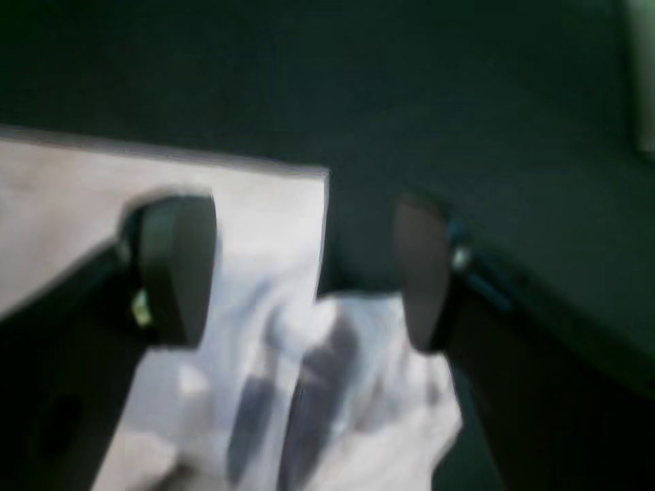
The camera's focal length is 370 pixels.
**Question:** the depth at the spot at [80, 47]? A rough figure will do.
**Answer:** 16cm

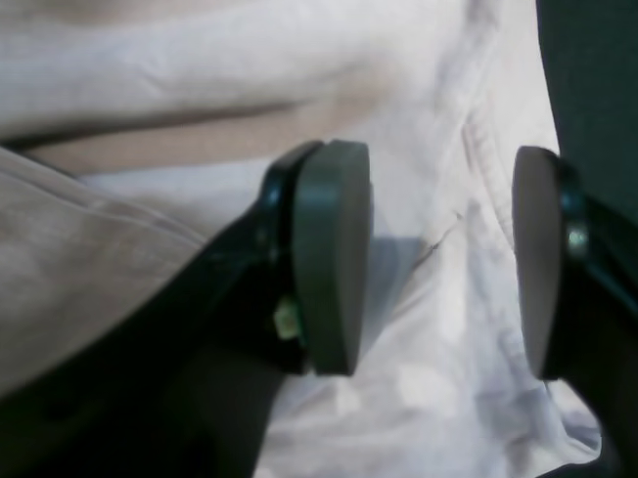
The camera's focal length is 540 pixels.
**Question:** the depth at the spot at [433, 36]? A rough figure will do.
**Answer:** 16cm

